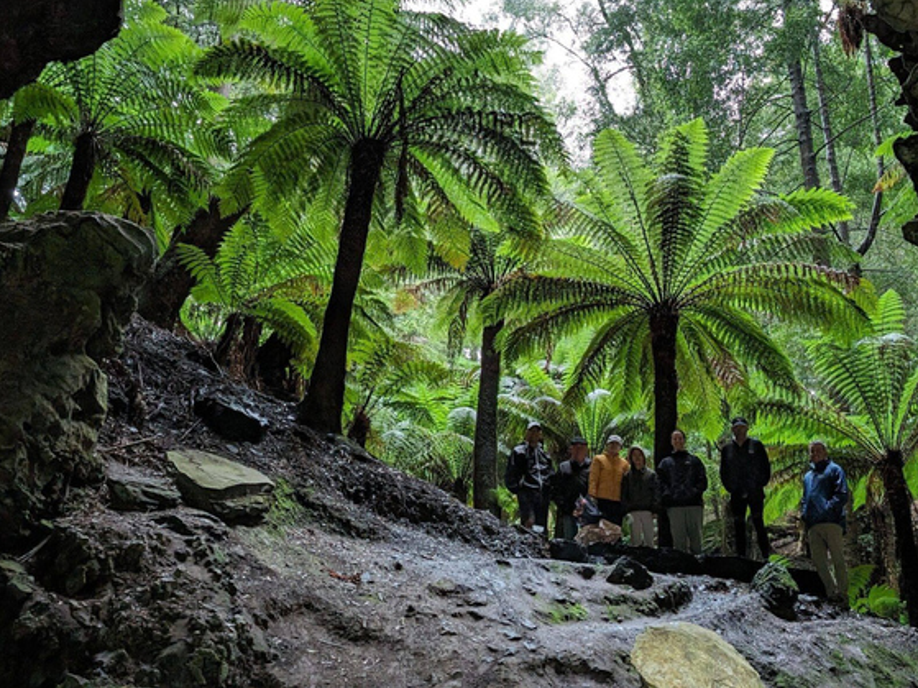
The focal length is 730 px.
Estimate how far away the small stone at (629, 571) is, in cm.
542.2
